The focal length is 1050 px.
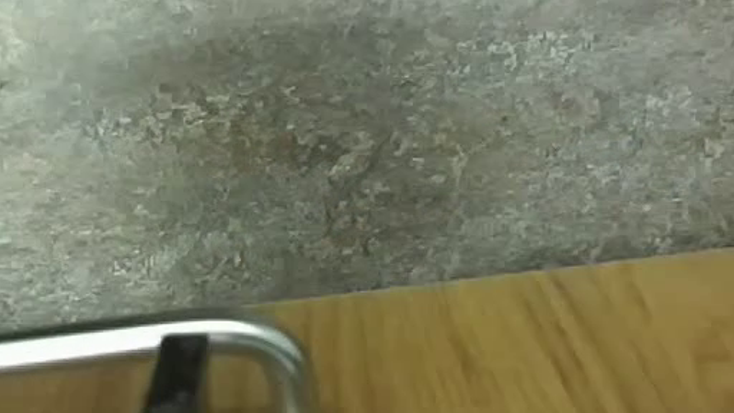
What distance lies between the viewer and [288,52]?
93.5cm

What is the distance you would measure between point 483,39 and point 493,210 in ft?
0.524

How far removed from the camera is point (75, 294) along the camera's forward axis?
1.001 meters

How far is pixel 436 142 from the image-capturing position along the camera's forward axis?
0.969m

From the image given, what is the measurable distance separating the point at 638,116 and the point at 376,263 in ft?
0.891

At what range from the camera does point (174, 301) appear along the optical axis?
1.008m

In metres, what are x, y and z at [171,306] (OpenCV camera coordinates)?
(-0.191, 0.097, 1.009)

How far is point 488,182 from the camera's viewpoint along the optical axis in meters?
0.984

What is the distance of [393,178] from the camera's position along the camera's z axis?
0.977m

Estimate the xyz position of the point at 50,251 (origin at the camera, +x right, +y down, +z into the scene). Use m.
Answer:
(-0.303, 0.043, 0.985)

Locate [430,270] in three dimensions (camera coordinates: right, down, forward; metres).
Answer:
(0.059, 0.061, 1.009)

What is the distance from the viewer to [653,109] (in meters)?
0.969

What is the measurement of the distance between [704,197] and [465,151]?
22.6 cm

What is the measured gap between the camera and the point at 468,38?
3.082 feet

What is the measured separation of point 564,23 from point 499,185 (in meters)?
0.155

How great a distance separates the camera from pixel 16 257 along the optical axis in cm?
98.4

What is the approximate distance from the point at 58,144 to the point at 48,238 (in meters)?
0.095

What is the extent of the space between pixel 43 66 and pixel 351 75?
0.277 meters
